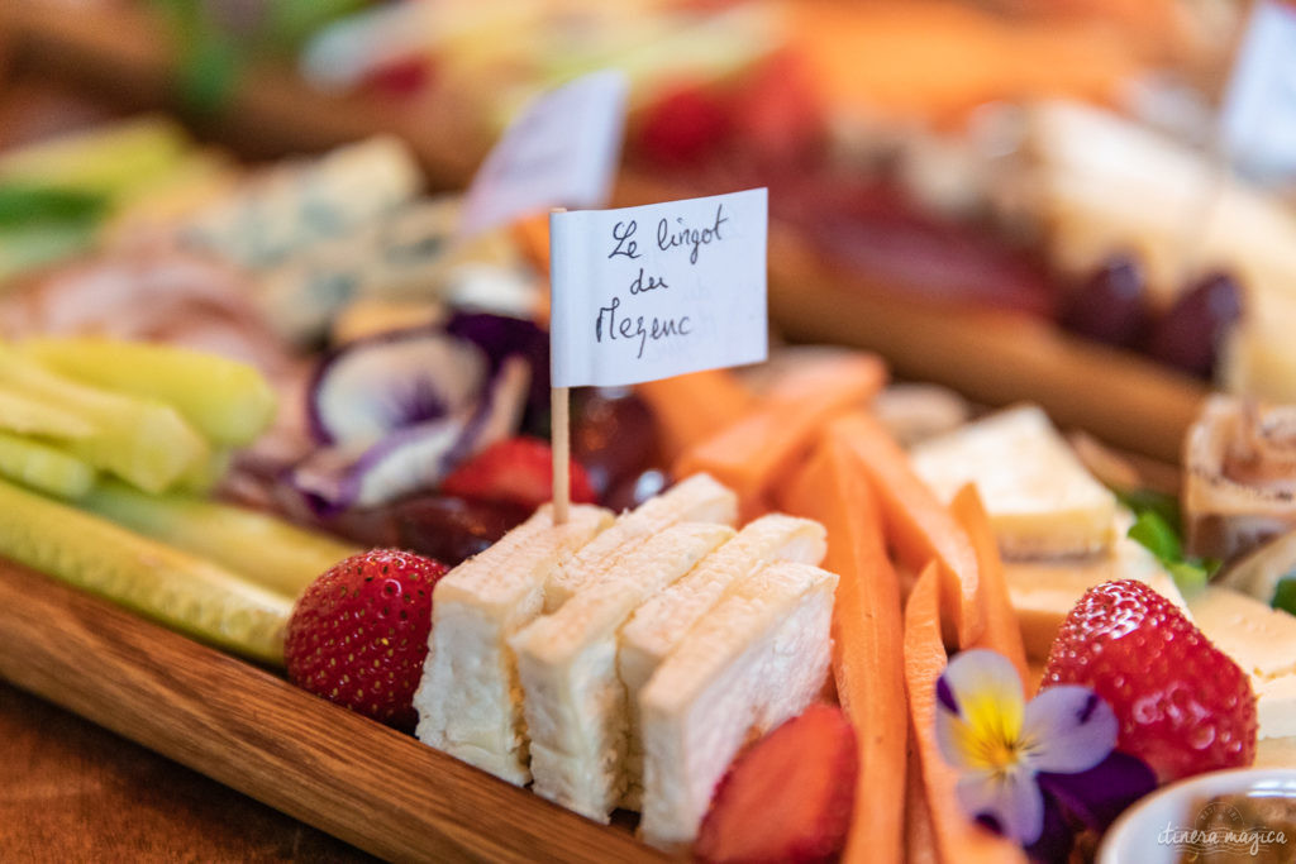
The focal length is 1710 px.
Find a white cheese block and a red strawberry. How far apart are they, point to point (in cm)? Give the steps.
White cheese block: at (590, 669), depth: about 23.1 cm
Red strawberry: at (1157, 681), depth: about 23.5 cm
Difference in the image plane: about 7.8 cm
Depth difference = 23.5 - 23.1 = 0.4 cm
Straight-line distance = sqrt(difference in the image plane^2 + depth difference^2) = sqrt(7.8^2 + 0.4^2) = 7.8 cm
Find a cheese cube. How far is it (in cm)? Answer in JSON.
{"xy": [481, 648], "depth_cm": 23.5}
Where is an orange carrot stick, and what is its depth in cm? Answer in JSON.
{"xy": [919, 521], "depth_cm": 28.3}
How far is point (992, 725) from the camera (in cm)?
23.4
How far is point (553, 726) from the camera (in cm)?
23.2
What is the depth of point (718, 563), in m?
0.249
